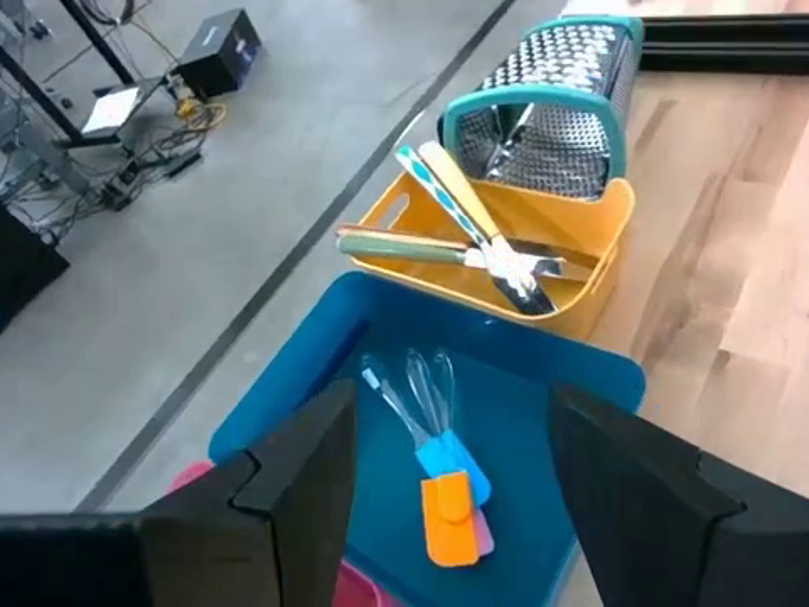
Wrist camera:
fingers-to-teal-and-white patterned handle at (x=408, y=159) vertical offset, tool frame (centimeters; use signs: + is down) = -1.5
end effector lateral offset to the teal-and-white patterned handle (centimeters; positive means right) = -0.8
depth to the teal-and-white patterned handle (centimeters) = 48.4
